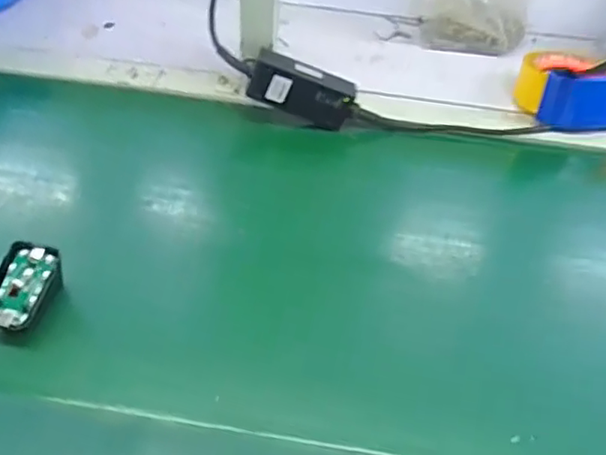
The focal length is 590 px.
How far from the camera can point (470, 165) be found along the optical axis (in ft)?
2.475

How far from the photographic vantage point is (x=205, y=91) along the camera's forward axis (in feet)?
2.302

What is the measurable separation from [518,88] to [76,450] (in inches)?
24.58

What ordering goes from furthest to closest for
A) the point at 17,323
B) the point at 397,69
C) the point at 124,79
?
the point at 397,69 → the point at 124,79 → the point at 17,323

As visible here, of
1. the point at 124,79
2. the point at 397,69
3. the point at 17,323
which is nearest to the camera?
the point at 17,323

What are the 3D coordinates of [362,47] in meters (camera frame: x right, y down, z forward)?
(0.081, -0.245, 0.804)

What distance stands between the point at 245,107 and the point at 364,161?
0.165 m

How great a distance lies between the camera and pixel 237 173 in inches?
28.29

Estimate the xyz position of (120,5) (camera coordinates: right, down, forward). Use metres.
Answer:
(-0.273, -0.331, 0.869)

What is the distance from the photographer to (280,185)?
0.738 meters

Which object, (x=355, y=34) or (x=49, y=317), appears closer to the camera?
(x=49, y=317)

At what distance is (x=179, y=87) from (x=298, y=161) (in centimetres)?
17.0

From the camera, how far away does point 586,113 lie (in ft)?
2.289

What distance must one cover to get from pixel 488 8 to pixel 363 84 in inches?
8.18

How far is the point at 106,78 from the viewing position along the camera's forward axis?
71.8cm

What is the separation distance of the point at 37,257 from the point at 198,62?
0.445 meters

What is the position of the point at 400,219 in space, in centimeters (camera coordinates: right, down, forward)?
(12.8, -1.0, 77.3)

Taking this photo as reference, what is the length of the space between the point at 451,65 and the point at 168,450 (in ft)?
1.991

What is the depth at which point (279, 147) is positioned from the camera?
2.361ft

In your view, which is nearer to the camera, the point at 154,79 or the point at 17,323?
the point at 17,323

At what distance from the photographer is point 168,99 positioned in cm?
70.4

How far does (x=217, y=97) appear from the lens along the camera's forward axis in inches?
27.26
